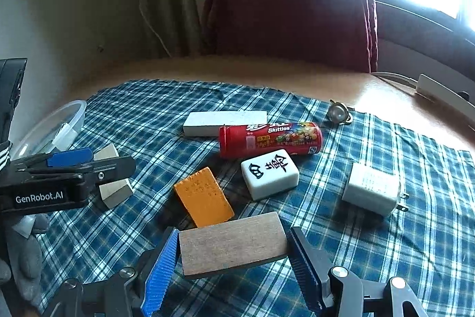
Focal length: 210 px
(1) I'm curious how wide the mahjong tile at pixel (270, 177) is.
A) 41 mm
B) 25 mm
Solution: A
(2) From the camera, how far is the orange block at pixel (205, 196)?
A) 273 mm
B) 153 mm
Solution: B
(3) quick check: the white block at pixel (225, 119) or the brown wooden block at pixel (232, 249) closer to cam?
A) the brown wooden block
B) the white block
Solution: A
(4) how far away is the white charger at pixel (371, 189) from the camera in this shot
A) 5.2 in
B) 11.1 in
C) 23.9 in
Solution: A
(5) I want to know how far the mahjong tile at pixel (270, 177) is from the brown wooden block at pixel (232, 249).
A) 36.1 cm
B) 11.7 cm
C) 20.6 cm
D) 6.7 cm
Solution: D
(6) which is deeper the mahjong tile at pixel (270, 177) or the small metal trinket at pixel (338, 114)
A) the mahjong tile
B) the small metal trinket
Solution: B
